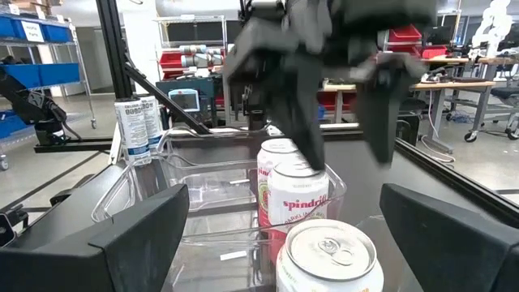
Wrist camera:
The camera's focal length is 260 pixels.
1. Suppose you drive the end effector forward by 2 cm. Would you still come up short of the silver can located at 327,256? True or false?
true
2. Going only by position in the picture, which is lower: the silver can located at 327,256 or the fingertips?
the silver can located at 327,256
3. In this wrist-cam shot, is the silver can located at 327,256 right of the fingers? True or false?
true
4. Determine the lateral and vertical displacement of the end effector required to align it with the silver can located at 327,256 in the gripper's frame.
right 3.0 cm, down 6.3 cm
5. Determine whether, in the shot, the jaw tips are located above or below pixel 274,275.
above
